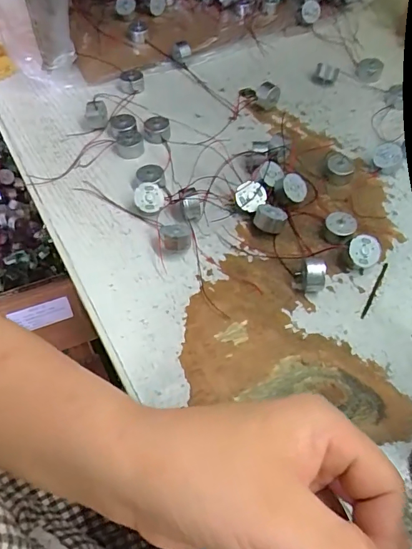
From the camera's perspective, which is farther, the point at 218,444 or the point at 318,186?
the point at 318,186

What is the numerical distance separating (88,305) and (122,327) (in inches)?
1.27

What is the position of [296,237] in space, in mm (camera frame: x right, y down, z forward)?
(70, -29, 331)

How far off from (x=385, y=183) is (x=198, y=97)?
0.206 metres

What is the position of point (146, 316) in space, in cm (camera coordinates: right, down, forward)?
(-4.1, 2.9, 29.6)

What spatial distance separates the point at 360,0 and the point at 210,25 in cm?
19.2

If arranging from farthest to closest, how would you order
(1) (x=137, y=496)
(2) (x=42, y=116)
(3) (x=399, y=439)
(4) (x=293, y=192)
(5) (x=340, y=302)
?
1. (2) (x=42, y=116)
2. (4) (x=293, y=192)
3. (5) (x=340, y=302)
4. (3) (x=399, y=439)
5. (1) (x=137, y=496)

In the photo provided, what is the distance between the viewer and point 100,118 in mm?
402

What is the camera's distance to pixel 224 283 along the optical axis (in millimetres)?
312

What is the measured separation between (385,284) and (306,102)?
0.218 metres

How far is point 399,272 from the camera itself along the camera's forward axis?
1.032 feet

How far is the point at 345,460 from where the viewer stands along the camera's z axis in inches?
6.51

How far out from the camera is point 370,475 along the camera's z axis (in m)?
0.166

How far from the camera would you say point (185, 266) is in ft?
1.046

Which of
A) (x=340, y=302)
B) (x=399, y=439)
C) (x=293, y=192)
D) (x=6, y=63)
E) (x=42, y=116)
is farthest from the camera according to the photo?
(x=6, y=63)

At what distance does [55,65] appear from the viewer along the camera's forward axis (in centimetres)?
42.6

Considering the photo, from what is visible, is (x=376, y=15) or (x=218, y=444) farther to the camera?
(x=376, y=15)

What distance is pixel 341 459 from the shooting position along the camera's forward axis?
16.5 centimetres

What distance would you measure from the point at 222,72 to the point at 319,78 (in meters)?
0.102

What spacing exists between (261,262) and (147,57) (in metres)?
0.295

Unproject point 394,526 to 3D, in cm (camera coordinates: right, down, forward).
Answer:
(7.0, 9.4, 16.0)

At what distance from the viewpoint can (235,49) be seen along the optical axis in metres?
0.479
